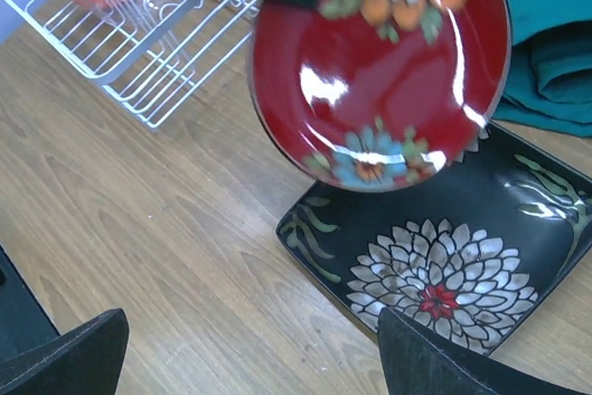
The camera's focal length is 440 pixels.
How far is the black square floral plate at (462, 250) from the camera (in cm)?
35.1
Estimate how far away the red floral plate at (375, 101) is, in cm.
27.0
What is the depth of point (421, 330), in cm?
11.7
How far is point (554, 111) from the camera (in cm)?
36.7
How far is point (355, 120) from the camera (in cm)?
29.1
